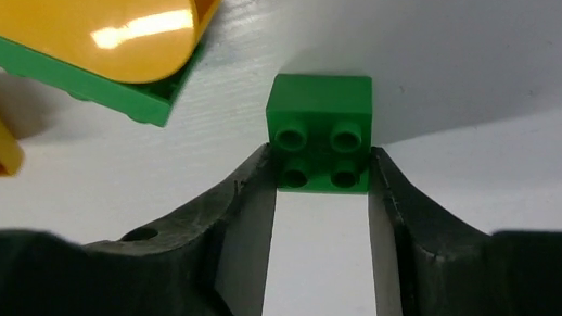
Could you tell me the width of the green lego at <318, 115> in centimeters? A rough figure will do.
3 cm.

